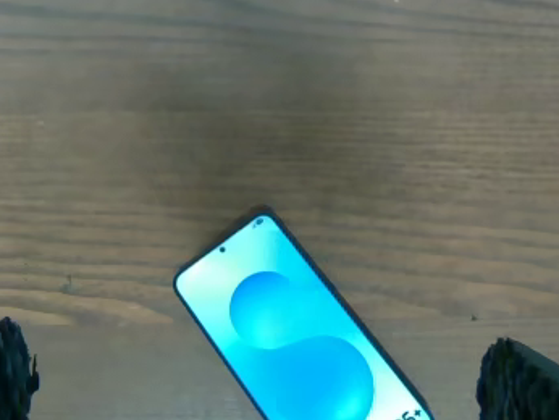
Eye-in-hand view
How far above or below the gripper's pointing line does the phone at (335, 396) sit in the in-hand camera? [centimetres] Use signs: + is down.
16.0

if the hand moves 30 cm straight ahead, does it still fall short of the phone at (335, 396)
Yes or no?
no

In the left-right direction, how far is the phone at (335, 396) from the fingers? [centimetres] Use signs: + is right.
4.5

